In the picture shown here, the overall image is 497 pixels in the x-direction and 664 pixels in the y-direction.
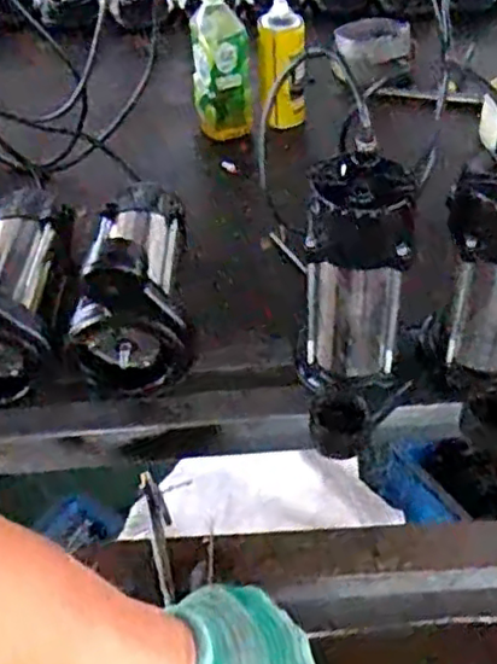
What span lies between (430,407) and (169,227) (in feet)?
1.079

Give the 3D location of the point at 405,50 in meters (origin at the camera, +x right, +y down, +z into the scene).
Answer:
(0.244, -0.437, 1.089)

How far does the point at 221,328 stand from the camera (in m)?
0.767

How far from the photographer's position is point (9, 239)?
793 millimetres

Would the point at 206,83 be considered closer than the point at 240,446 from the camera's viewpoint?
No

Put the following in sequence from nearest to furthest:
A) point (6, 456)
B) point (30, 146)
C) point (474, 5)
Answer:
point (6, 456) < point (30, 146) < point (474, 5)

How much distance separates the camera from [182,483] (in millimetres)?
1346

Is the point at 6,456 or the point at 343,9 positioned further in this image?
the point at 343,9

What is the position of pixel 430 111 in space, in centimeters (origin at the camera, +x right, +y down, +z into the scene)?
(28.3, -34.2, 110.3)

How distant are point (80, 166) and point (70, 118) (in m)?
0.072

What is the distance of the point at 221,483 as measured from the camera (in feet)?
4.319

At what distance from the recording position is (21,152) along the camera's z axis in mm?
990

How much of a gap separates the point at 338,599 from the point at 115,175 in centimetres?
60.5

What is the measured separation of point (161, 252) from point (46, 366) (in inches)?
6.23

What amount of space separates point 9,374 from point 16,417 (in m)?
0.041

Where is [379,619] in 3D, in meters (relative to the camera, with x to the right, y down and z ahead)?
(0.113, 0.239, 0.673)

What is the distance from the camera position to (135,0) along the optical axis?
1.290 meters

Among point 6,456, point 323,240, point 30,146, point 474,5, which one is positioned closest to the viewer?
point 323,240

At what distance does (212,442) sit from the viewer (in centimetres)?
75.0

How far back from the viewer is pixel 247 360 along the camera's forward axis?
76.4cm

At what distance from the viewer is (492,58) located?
52.91 inches

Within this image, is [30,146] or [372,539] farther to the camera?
[30,146]

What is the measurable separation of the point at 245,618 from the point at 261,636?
16 millimetres
